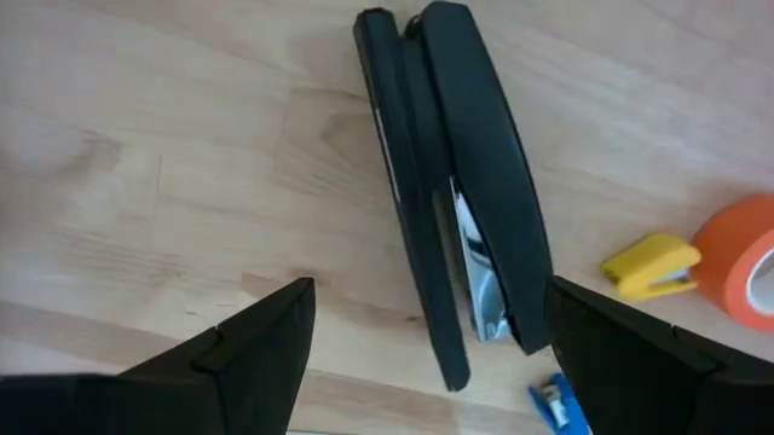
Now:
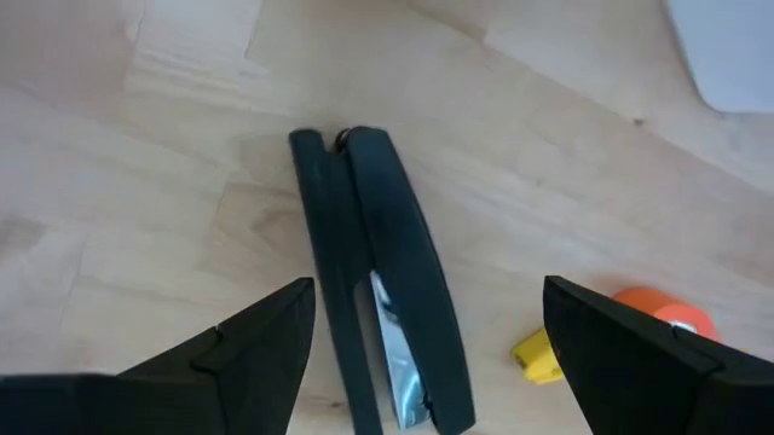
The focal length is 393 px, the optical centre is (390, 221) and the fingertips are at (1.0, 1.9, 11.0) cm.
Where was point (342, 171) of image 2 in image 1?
[417, 61]
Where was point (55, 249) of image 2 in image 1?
[135, 167]
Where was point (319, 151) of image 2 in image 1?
[391, 36]
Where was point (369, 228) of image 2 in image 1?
[451, 135]
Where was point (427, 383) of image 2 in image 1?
[509, 295]
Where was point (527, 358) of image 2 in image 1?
[619, 273]
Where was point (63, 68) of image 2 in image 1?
out of view
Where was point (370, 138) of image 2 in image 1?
[449, 16]
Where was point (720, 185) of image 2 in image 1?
out of view
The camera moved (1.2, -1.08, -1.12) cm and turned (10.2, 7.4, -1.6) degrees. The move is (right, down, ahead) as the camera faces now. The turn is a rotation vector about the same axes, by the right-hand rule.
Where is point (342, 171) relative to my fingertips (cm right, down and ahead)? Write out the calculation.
Same point in image 1: (417, 61)
Lens distortion: small
Corrected for the turn = (417, 61) rotated by (-10.2, -7.4, 1.6) degrees = (369, 138)
Parallax in y = 138 - 171 = -33 px
Pixels from centre = 138 - 221 = -83 px
Depth = (focal length * move down - pixels from centre * move ahead) / parallax = (393 * (-1.08) - (-83) * (-1.12)) / (-33) = (-424.44 - 92.96) / (-33) = -517.4 / (-33) = 15.7 cm
Right of the camera = (x - centre x) * depth / focal length = (342 - 390) * 15.7 / 393 = -1.9 cm
Down from the camera = (y - centre y) * depth / focal length = (171 - 221) * 15.7 / 393 = -2.0 cm
From the fingertips = (right, down, depth) - fingertips = (-1.9, -2.0, 15.7) - (1.0, 1.9, 11.0) = (-2.9, -3.9, 4.7) cm
Is that point where the fingertips would close? no
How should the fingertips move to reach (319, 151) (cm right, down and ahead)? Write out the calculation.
Same point in image 1: (391, 36)
Lens distortion: small
Corrected for the turn = (391, 36) rotated by (-10.2, -7.4, 1.6) degrees = (345, 114)
Parallax in y = 114 - 151 = -37 px
Pixels from centre = 114 - 221 = -107 px
Depth = (focal length * move down - pixels from centre * move ahead) / parallax = (393 * (-1.08) - (-107) * (-1.12)) / (-37) = (-424.44 - 119.84) / (-37) = -544.28 / (-37) = 14.7 cm
Right of the camera = (x - centre x) * depth / focal length = (319 - 390) * 14.7 / 393 = -2.7 cm
Down from the camera = (y - centre y) * depth / focal length = (151 - 221) * 14.7 / 393 = -2.6 cm
From the fingertips = (right, down, depth) - fingertips = (-2.7, -2.6, 14.7) - (1.0, 1.9, 11.0) = (-3.7, -4.5, 3.7) cm
Is that point where the fingertips would close? no
